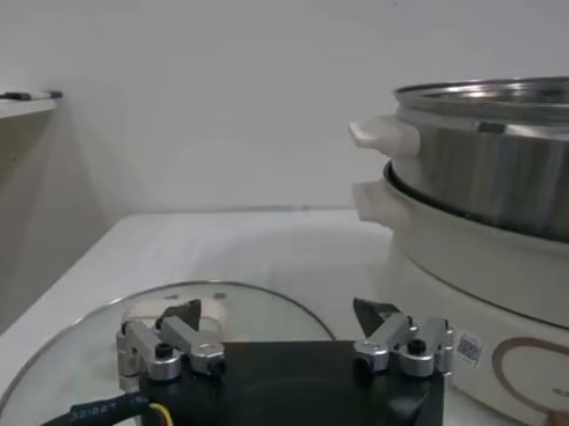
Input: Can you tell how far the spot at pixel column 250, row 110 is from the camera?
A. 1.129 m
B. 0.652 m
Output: B. 0.652 m
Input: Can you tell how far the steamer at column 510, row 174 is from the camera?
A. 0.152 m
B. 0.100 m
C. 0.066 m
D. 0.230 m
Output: D. 0.230 m
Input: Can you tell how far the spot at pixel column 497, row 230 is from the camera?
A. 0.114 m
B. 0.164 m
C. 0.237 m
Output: C. 0.237 m
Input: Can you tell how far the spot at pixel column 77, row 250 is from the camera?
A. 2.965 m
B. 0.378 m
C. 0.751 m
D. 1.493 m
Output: C. 0.751 m
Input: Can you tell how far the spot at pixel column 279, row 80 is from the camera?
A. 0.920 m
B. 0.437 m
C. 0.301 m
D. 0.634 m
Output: D. 0.634 m
